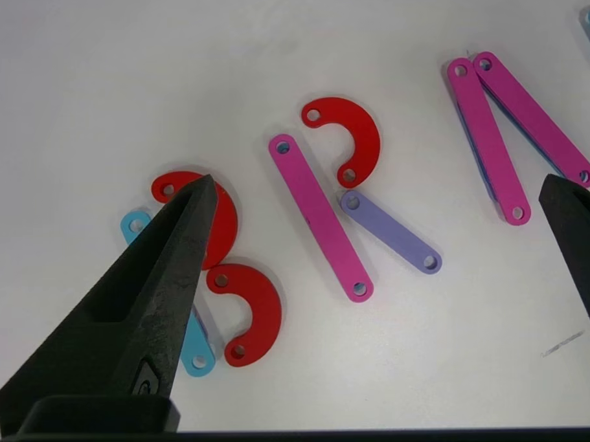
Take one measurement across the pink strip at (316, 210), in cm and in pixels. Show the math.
Physical size ≈ 13.1 cm
Opposite edges: (276, 136), (365, 300)
Apparent size = √((365 − 276)² + (300 − 136)²) = 187 px
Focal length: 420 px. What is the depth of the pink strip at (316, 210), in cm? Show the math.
Depth = focal length × physical size ÷ apparent size = 420 × 13.1 ÷ 187 = 29.4 cm
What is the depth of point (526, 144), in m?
0.319
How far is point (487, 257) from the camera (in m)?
0.313
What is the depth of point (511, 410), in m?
0.308
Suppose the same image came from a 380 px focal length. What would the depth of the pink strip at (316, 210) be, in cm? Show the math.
Depth = focal length × physical size ÷ apparent size = 380 × 13.1 ÷ 187 = 26.6 cm
